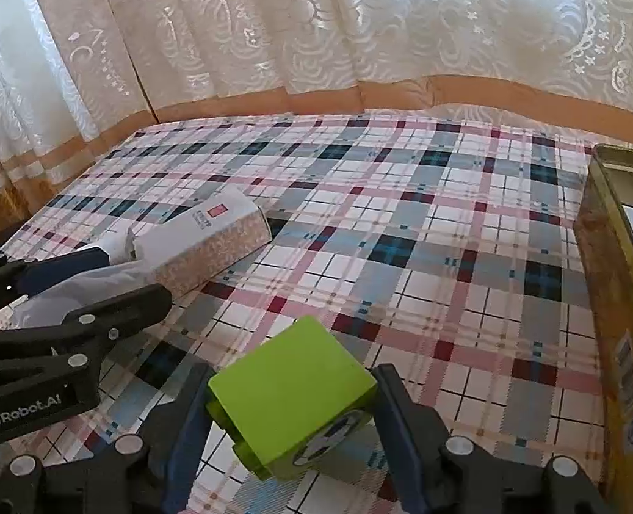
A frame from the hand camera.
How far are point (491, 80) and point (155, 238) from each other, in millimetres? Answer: 314 millimetres
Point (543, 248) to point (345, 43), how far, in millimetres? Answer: 250 millimetres
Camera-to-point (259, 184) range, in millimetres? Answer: 288 millimetres
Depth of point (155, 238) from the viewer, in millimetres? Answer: 213 millimetres
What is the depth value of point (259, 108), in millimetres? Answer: 407 millimetres
